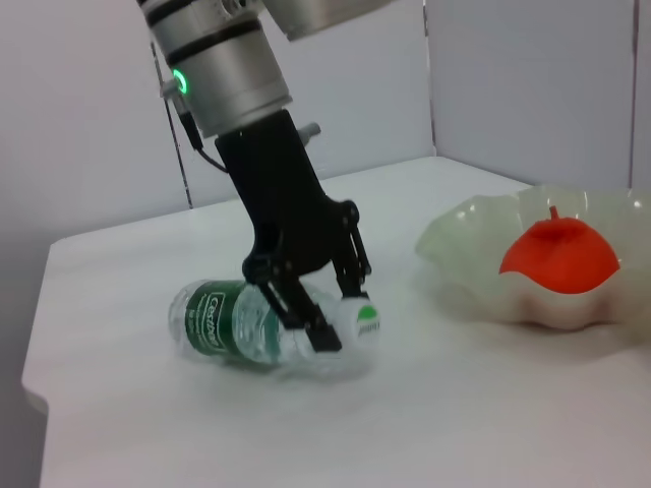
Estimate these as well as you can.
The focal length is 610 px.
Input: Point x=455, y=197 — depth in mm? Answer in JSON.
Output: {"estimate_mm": 802}
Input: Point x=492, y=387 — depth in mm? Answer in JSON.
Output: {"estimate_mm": 411}
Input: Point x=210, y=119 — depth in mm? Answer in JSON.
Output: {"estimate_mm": 354}
